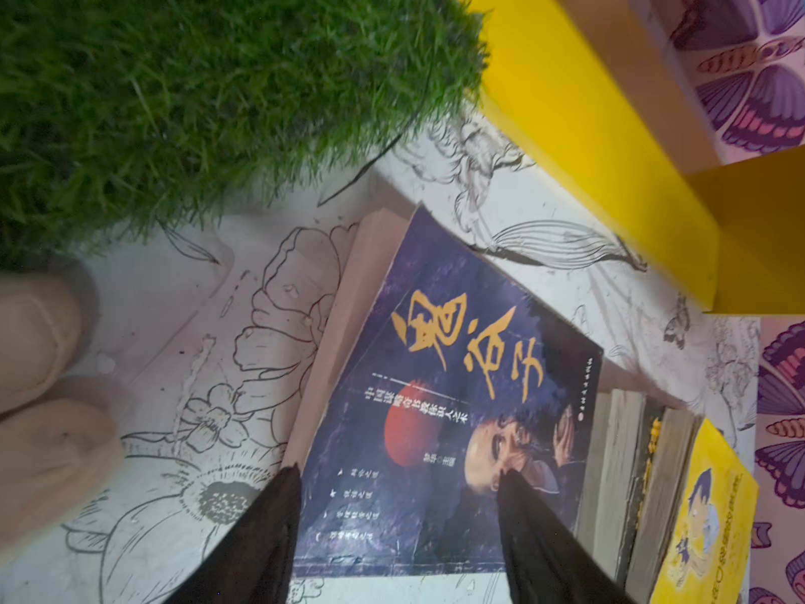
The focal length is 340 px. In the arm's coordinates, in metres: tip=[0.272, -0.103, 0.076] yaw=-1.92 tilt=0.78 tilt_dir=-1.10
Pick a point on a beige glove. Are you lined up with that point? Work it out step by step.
Beige glove: at (23, 466)
Going straight down, the gripper lands at: (328, 442)
Error right in the picture ~ -0.086 m
Error up in the picture ~ 0.007 m (measured in the arm's xy plane; from this camera angle, the point appears below the landing spot)
Picture right, in the arm's axes = (cos(yaw), sin(yaw)) = (cos(-1.92), sin(-1.92)) = (-0.342, -0.940)
Picture up, in the arm's axes = (-sin(yaw), cos(yaw)) = (0.940, -0.342)
Move = error right * picture right + error up * picture up = -0.086 * (-0.342, -0.940) + 0.007 * (0.940, -0.342) = (0.036, 0.078) m
Target = tip + move = (0.272, -0.103) + (0.036, 0.078) = (0.308, -0.025) m
Distance to move = sqrt(0.036**2 + 0.078**2) = 0.086 m
Lined up (within 0.02 m)? 0.086 >= 0.02, so no
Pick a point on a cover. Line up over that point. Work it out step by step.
Cover: at (463, 397)
Going straight down, the gripper lands at: (328, 442)
Error right in the picture ~ 0.076 m
Error up in the picture ~ 0.007 m
Picture right, in the arm's axes = (cos(yaw), sin(yaw)) = (cos(-1.92), sin(-1.92)) = (-0.342, -0.940)
Picture up, in the arm's axes = (-sin(yaw), cos(yaw)) = (0.940, -0.342)
Move = error right * picture right + error up * picture up = 0.076 * (-0.342, -0.940) + 0.007 * (0.940, -0.342) = (-0.019, -0.074) m
Target = tip + move = (0.272, -0.103) + (-0.019, -0.074) = (0.253, -0.177) m
Distance to move = sqrt((-0.019)**2 + (-0.074)**2) = 0.076 m
Lined up before moving (within 0.02 m)? 0.076 >= 0.02, so no
